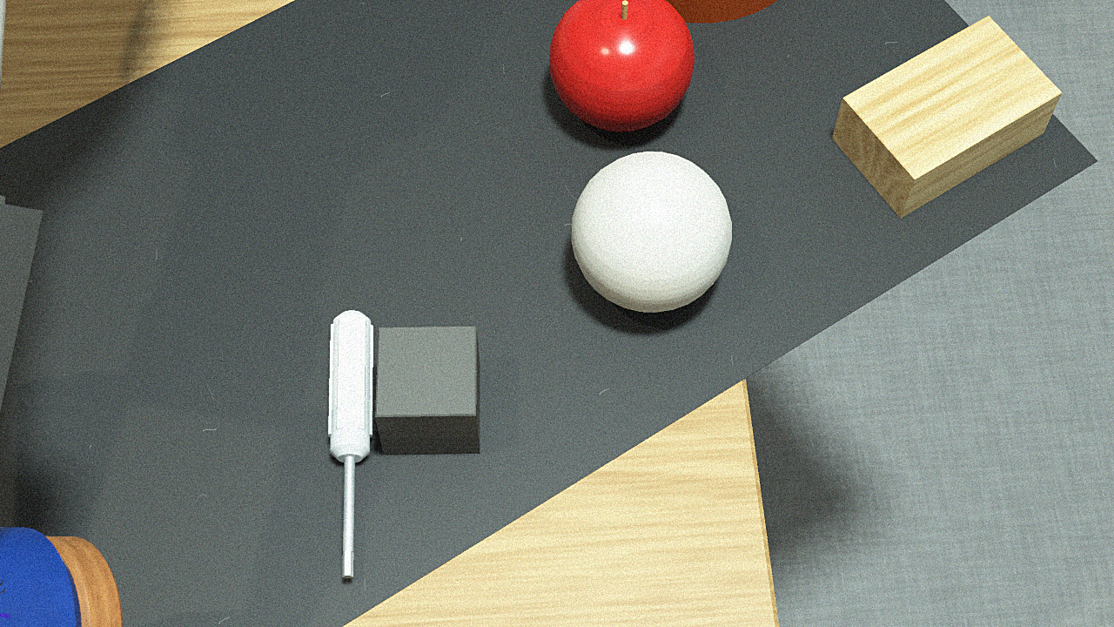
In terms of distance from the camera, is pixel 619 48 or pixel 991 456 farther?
pixel 991 456

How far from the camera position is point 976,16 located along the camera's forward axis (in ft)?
5.149

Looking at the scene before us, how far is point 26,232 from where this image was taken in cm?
47.8

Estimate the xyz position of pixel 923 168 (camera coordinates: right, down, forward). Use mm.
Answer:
(156, -62, 712)

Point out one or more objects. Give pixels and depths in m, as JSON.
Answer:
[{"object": "block", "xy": [944, 115], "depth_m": 0.725}]

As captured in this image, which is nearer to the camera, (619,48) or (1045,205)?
(619,48)

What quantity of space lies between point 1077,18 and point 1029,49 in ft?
0.201

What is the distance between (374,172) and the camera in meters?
0.750

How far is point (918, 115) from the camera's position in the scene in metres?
0.725

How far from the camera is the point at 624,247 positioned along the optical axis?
667 mm

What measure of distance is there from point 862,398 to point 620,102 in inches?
28.47

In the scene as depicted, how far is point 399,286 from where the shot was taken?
2.372ft

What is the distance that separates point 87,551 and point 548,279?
251 mm

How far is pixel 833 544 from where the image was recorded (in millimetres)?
1329

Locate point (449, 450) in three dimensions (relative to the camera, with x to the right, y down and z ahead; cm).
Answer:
(-4.4, 5.6, 68.3)

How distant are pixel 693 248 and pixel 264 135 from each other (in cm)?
21.4

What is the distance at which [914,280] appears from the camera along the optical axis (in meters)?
1.439
